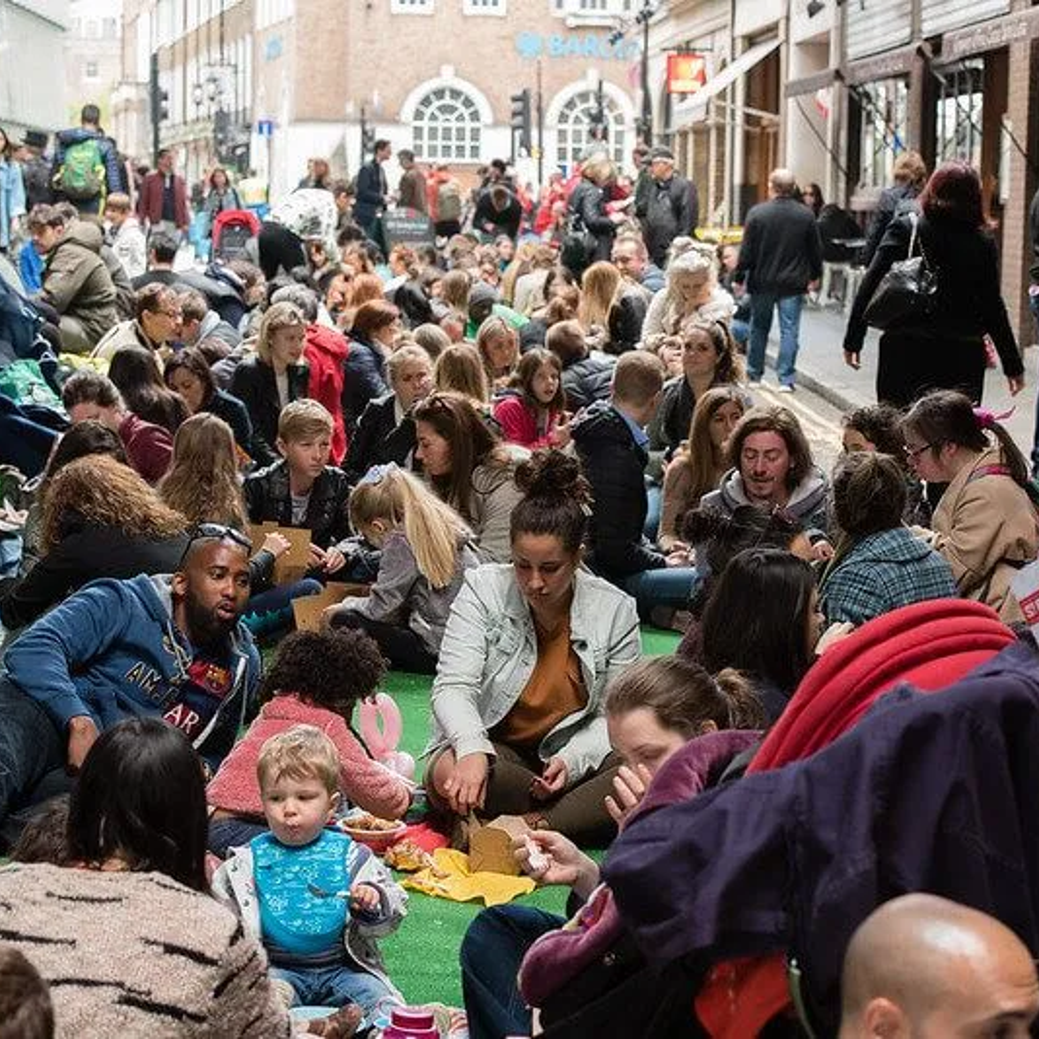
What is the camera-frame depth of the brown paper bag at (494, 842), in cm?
746.1
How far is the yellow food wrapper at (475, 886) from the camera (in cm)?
733.0
